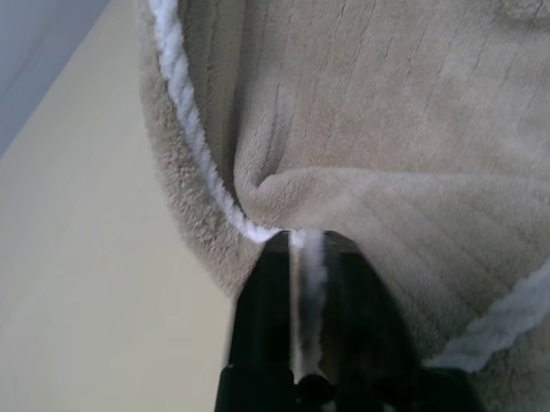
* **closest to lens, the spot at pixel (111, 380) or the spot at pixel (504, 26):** The spot at pixel (504, 26)
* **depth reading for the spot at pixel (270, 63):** 6.2 in
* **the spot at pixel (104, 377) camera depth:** 9.6 in
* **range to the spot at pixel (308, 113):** 6.3 in
